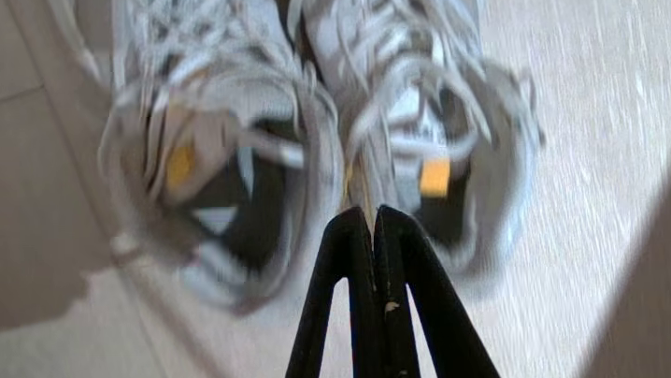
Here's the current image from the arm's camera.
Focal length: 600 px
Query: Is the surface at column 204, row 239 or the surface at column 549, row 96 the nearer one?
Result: the surface at column 204, row 239
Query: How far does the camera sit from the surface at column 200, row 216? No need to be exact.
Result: about 10 inches
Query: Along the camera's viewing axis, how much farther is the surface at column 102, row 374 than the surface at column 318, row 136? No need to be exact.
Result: about 5 inches
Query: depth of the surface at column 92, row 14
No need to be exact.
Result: about 12 inches
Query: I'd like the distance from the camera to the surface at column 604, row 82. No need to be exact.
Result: about 15 inches
